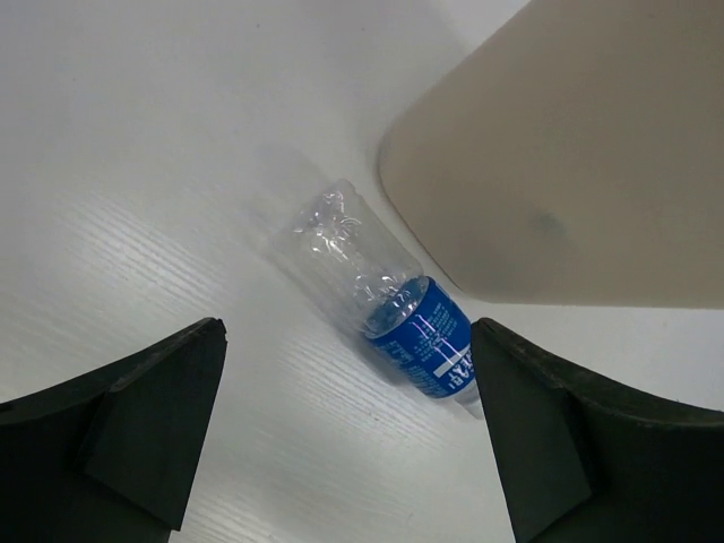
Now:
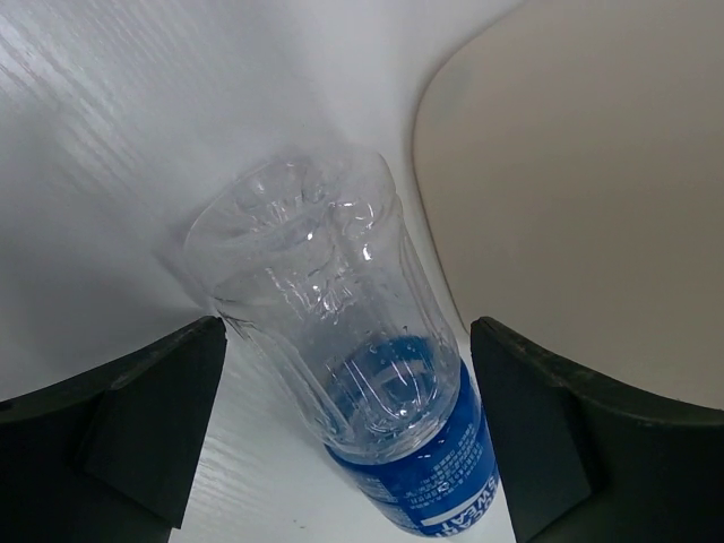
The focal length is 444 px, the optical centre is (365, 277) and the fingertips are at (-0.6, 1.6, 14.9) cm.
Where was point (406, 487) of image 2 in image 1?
[412, 342]
